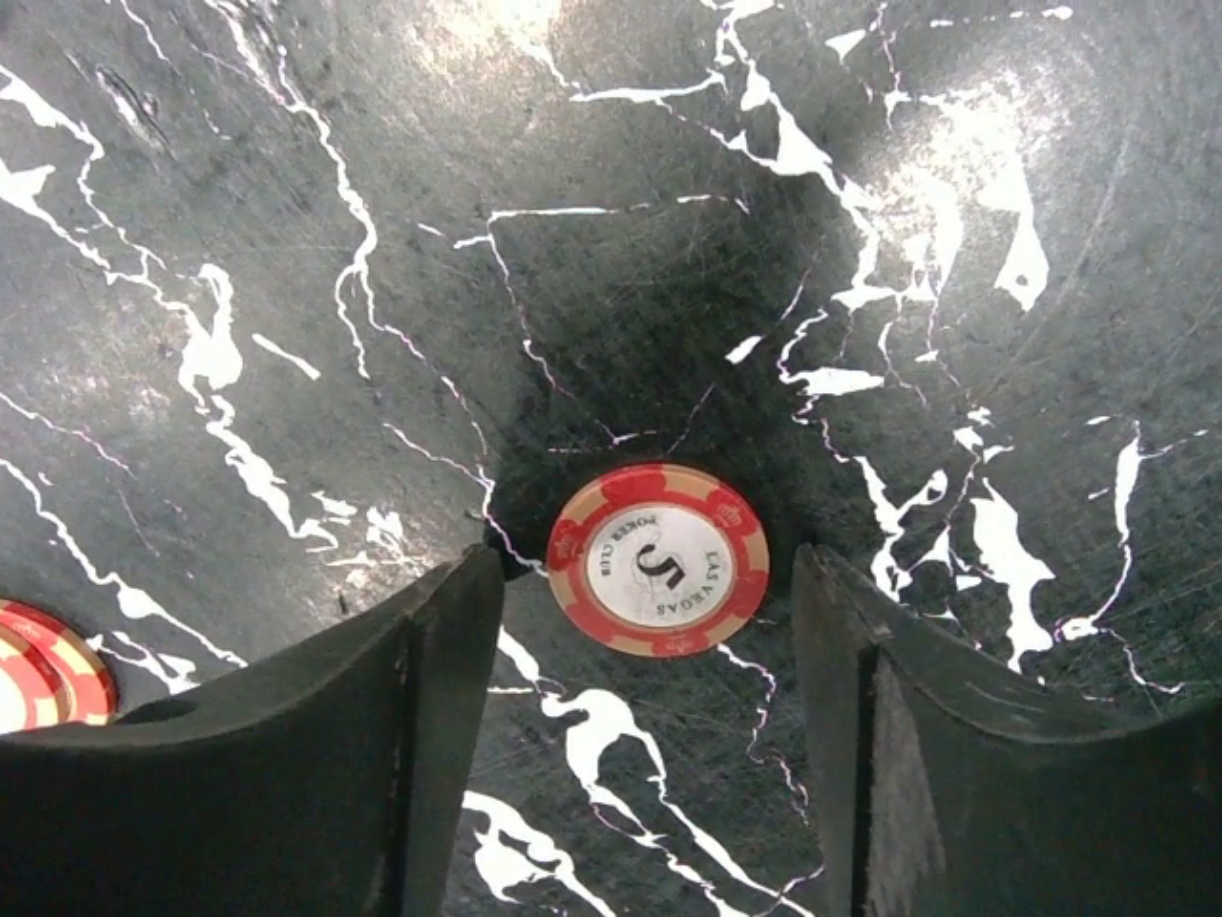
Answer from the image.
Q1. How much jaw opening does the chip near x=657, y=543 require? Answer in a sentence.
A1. For the chip near x=657, y=543, the width is 3.9 cm.

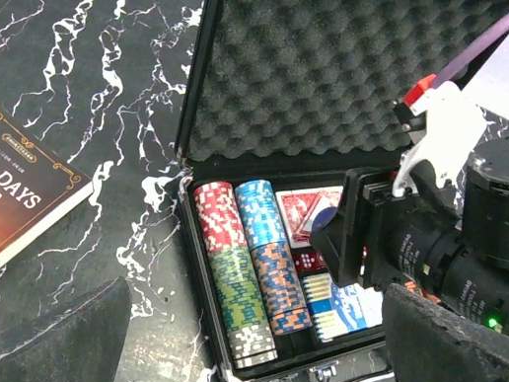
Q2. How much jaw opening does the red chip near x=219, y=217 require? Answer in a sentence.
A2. For the red chip near x=219, y=217, the width is 3.7 cm.

